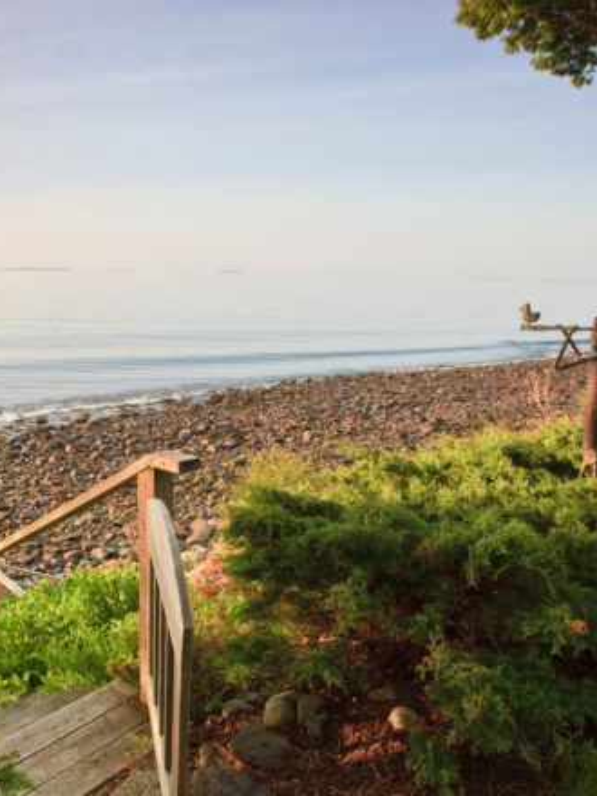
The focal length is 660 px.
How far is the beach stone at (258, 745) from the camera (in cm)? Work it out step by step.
Endpoints: (236, 733), (285, 762)
True size: about 24.7 cm
Size in pixels = sqrt((285 - 236)^2 + (762 - 733)^2) = 57 px
Distance from the camera = focal length * true size / size in pixels = 660 * 24.7 / 57 = 286.0 cm
